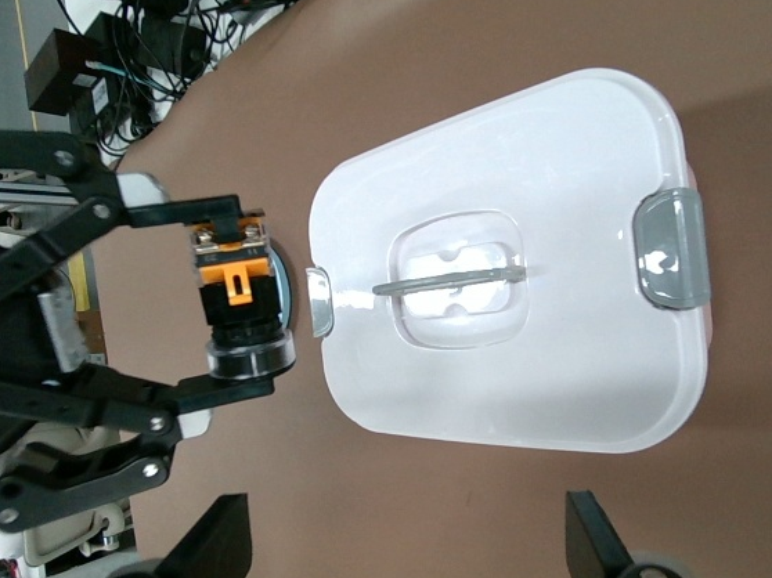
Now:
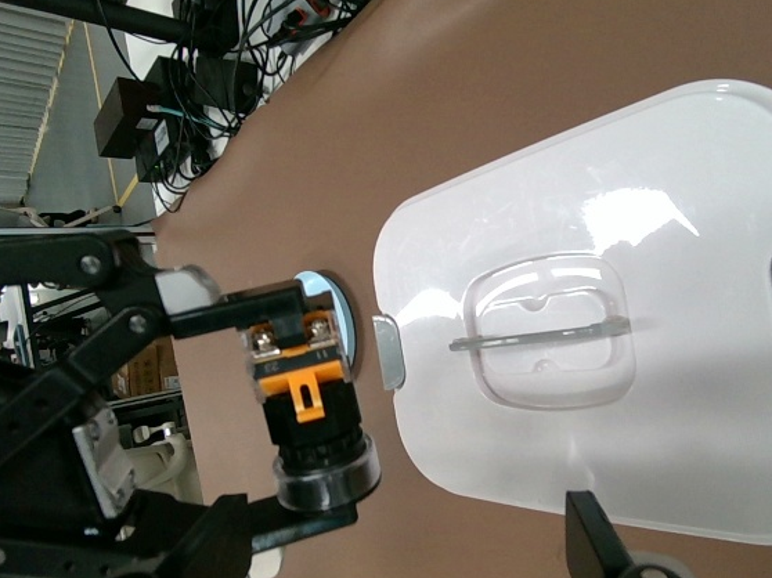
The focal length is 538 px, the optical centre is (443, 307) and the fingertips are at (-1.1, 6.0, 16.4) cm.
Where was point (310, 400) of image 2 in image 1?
[241, 288]
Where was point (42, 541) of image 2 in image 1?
[10, 382]
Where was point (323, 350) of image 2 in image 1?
[253, 248]
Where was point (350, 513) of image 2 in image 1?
[268, 384]
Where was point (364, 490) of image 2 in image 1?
[280, 367]
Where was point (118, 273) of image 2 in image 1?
[86, 169]
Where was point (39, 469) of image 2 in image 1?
[9, 325]
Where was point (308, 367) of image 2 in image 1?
[241, 261]
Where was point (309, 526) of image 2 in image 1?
[233, 391]
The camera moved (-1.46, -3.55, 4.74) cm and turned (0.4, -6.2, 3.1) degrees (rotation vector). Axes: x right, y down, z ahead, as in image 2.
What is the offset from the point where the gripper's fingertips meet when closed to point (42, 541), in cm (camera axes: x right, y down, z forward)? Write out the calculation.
Same point in image 1: (10, 382)
Lens distortion: small
With the camera's turn undone = (10, 382) rotated by (-0.4, 6.2, -3.1) degrees = (102, 400)
Shift in y = 400 - 541 = -141 px
Pixels from centre = 400 - 307 = 93 px
Depth = (focal length × move down - pixels from centre × move ahead) / shift = (538 × (-3.55) - 93 × 4.74) / (-141) = (-1909.9 - 440.82) / (-141) = -2350.72 / (-141) = 16.7 cm
Right of the camera ≈ -12.6 cm
Down from the camera ≈ 7.4 cm
Offset = (right, down, depth) - fingertips = (-12.6, 7.4, 16.7) - (-1.1, 6.0, 16.4) = (-11.5, 1.4, 0.3) cm
Is that point where the fingertips would close? no
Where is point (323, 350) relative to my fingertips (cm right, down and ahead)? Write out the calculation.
Same point in image 1: (253, 248)
Lens distortion: small
With the camera's turn undone = (253, 248) rotated by (-0.4, 6.2, -3.1) degrees = (314, 262)
Shift in y = 262 - 350 = -88 px
Pixels from centre = 262 - 307 = -45 px
Depth = (focal length × move down - pixels from centre × move ahead) / shift = (538 × (-3.55) - (-45) × 4.74) / (-88) = (-1909.9 - (-213.3)) / (-88) = -1696.6 / (-88) = 19.3 cm
Right of the camera = (x - centre x) × depth / focal length = (323 - 443) × 19.3 / 538 = -4.3 cm
Down from the camera = (y - centre y) × depth / focal length = (350 - 307) × 19.3 / 538 = 1.5 cm
Offset = (right, down, depth) - fingertips = (-4.3, 1.5, 19.3) - (-1.1, 6.0, 16.4) = (-3.2, -4.5, 2.9) cm
Is that point where the fingertips would close? no
